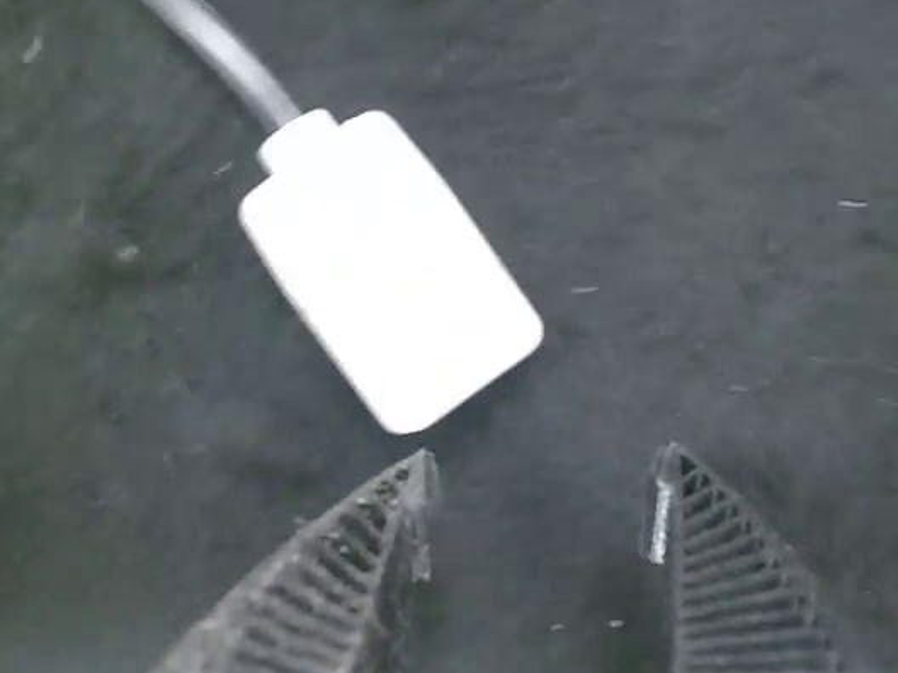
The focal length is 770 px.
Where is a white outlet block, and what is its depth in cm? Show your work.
Position in the image: (390, 288)
Opposite edges: (284, 128), (477, 391)
Size in pixels = √((477 − 284)² + (391 − 128)²) = 326 px
Physical size ≈ 5.5 cm
Depth = focal length × physical size ÷ size in pixels = 770 × 5.5 ÷ 326 = 13.0 cm
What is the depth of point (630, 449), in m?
0.148
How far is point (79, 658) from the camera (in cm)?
14.7
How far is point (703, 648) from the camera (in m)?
0.088
